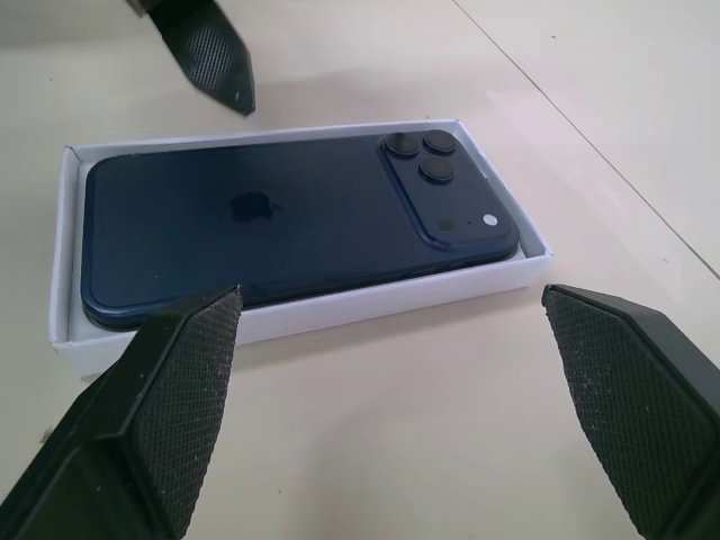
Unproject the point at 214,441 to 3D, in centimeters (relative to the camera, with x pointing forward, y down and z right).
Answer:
(8.1, 3.2, -2.6)

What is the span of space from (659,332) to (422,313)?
4.37 inches

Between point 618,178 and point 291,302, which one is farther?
point 618,178

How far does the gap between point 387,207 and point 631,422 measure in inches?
5.05

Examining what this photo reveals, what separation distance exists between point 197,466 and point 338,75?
0.838 ft

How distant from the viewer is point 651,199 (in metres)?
0.241

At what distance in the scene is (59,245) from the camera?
149mm

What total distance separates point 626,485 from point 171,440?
0.235 feet

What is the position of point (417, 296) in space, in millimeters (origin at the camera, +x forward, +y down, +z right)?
(172, 10, 24)

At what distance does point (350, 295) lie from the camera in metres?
0.156

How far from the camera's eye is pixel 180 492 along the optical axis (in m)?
0.067

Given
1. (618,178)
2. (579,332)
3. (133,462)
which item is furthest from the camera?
(618,178)

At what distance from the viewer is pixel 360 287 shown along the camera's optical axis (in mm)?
161

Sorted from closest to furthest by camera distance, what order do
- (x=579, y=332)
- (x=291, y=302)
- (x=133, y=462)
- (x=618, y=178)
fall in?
(x=133, y=462) < (x=579, y=332) < (x=291, y=302) < (x=618, y=178)

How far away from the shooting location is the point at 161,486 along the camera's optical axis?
62mm

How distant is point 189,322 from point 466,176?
0.526 ft

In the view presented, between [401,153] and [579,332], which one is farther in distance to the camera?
[401,153]

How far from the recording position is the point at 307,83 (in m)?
0.266

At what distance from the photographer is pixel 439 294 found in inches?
6.92

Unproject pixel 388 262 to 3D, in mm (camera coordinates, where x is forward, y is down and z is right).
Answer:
(165, -2, 13)

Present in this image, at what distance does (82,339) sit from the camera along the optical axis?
0.136 meters

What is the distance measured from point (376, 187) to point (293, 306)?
0.232ft

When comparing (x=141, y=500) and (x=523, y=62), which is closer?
(x=141, y=500)
